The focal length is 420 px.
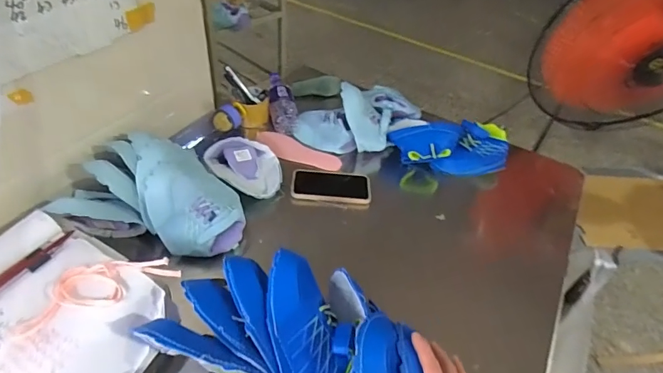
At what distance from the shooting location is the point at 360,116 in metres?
0.923

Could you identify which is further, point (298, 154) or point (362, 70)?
point (362, 70)

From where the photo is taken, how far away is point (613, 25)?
89.4cm

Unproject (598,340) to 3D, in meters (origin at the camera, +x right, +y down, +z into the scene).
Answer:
(0.974, 0.561, 1.533)

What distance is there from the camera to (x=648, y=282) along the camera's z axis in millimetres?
1729

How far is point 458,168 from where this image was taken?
37.61 inches

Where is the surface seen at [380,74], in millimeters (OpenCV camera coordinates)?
(319, -739, 2763)

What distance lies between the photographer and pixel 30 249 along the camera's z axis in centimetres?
61.6

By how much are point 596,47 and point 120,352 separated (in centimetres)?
108.4

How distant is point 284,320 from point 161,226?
0.306 metres

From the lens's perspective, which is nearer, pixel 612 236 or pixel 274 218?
pixel 274 218

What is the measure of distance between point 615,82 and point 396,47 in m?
1.811

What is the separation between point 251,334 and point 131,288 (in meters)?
0.183

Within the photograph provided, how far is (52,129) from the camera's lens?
689mm

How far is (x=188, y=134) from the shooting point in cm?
93.8

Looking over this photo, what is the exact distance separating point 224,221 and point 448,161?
522 millimetres

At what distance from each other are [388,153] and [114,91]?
584 mm

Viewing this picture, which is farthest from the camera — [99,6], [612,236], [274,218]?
[612,236]

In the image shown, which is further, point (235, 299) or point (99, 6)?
point (99, 6)

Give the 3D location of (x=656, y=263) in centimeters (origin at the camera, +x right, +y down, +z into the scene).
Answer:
(136.7, 32.3, 176.9)

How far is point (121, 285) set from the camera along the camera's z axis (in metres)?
0.547

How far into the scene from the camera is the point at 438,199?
38.62 inches

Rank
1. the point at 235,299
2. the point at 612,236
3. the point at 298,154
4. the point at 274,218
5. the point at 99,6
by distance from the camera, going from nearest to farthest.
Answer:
1. the point at 235,299
2. the point at 99,6
3. the point at 274,218
4. the point at 298,154
5. the point at 612,236
